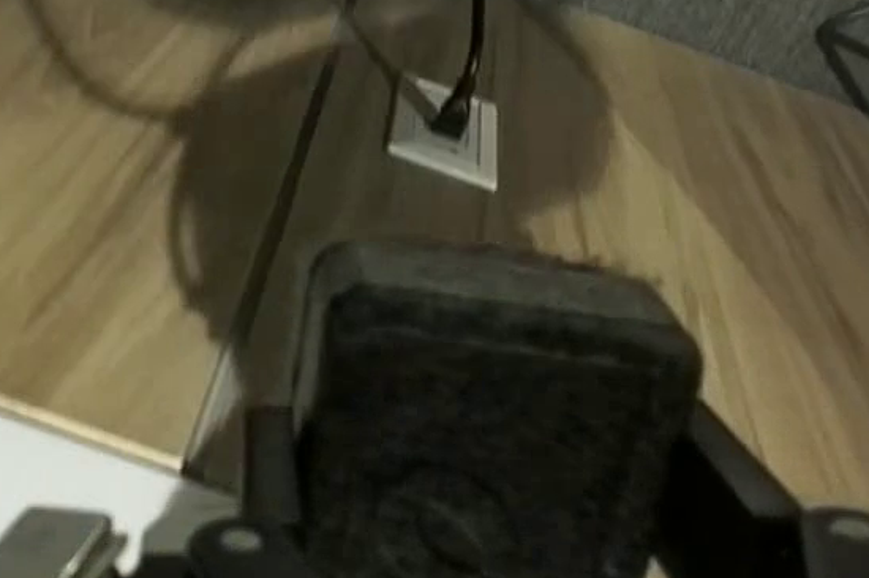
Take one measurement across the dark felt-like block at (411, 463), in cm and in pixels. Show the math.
True span ≈ 4.9 cm
Opposite edges: (280, 432), (655, 522)
Apparent span = √((655 − 280)² + (522 − 432)²) = 386 px
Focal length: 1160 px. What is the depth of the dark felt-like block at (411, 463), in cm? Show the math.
Distance from the camera = focal length × true span ÷ apparent span = 1160 × 4.9 ÷ 386 = 14.7 cm
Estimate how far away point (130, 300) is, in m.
0.576
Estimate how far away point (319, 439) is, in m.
0.144
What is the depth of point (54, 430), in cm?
49.4
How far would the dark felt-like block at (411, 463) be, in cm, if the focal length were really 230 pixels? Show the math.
Distance from the camera = focal length × true span ÷ apparent span = 230 × 4.9 ÷ 386 = 2.9 cm
